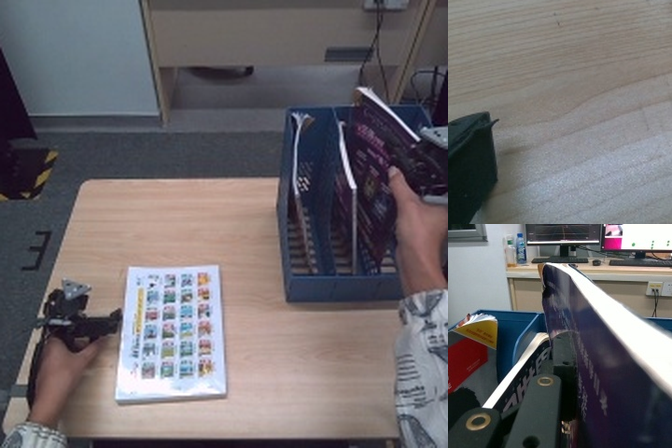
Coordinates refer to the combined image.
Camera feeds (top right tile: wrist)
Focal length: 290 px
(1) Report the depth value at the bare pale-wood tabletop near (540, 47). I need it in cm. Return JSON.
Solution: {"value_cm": 12.3}
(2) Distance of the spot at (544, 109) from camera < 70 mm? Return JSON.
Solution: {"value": false}
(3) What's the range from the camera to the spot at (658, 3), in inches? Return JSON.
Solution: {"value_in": 4.9}
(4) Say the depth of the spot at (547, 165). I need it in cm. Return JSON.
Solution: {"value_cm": 10.1}
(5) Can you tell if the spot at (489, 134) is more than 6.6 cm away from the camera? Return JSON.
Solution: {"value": true}
